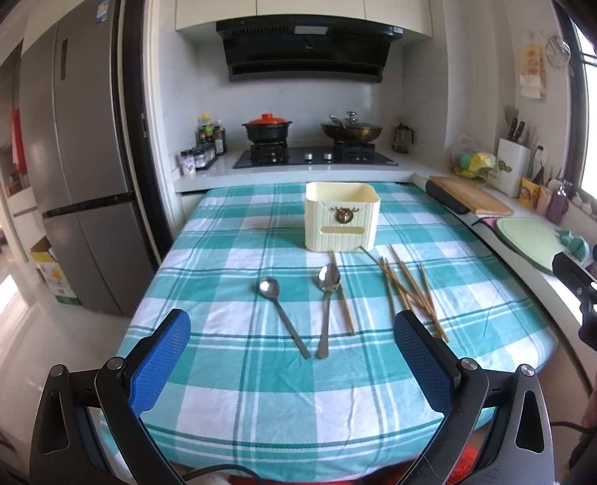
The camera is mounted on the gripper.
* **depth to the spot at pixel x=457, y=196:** 67.9 centimeters
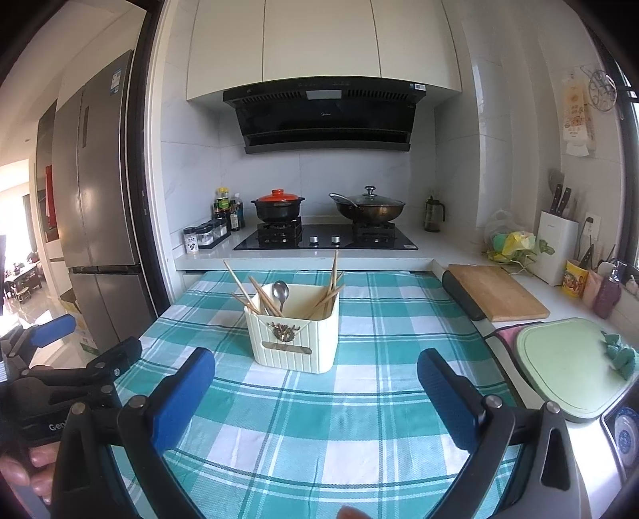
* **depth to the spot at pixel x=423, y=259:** 83.5 centimeters
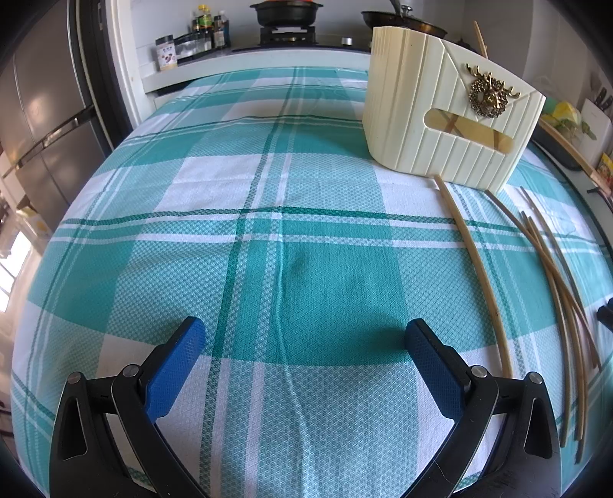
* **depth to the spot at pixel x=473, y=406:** 4.6 centimeters
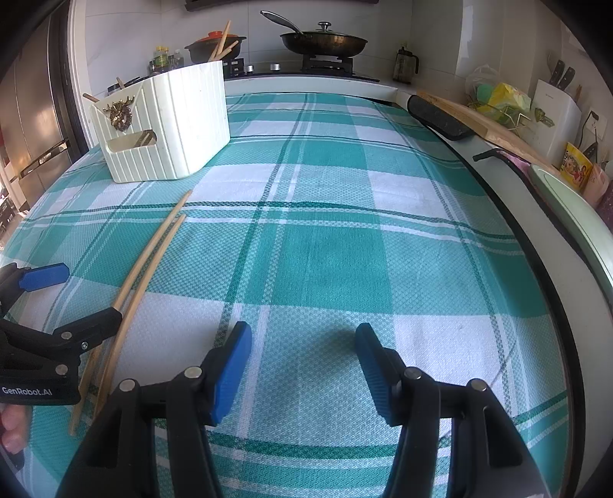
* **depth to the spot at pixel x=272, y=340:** 12.1 centimeters
